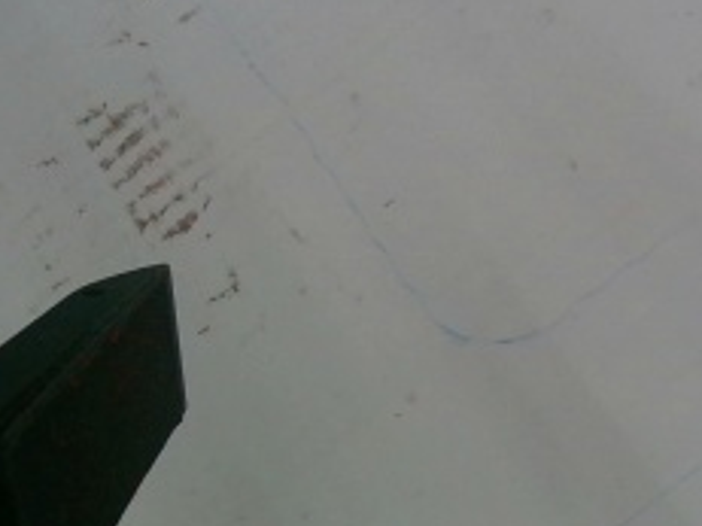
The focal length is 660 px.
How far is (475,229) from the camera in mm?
255

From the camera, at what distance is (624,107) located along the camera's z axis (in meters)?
0.255

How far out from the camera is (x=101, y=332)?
7.8cm

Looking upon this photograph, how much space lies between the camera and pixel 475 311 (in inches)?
9.81

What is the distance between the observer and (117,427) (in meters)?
0.080

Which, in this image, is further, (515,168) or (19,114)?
(19,114)

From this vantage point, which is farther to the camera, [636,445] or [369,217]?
[369,217]

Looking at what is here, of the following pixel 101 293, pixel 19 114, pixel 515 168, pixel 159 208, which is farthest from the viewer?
pixel 19 114

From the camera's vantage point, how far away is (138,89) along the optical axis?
0.960ft

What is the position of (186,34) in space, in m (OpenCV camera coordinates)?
(-0.070, -0.099, 0.294)

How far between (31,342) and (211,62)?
9.15 inches

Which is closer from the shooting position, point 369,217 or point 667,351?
point 667,351

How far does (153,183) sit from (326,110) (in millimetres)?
78

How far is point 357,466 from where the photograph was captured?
0.807 ft

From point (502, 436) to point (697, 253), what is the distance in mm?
101

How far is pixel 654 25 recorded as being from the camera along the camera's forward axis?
259mm

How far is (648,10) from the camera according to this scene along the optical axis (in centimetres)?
26.1

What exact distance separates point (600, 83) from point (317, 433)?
0.178 m

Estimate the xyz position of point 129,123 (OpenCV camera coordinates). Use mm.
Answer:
(-93, -60, 290)

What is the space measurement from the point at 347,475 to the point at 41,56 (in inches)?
8.84

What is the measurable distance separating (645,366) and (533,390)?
0.140 feet

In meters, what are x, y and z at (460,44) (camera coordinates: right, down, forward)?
(0.046, -0.092, 0.272)

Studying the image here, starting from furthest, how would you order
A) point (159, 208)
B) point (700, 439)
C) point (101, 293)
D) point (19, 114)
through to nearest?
point (19, 114)
point (159, 208)
point (700, 439)
point (101, 293)
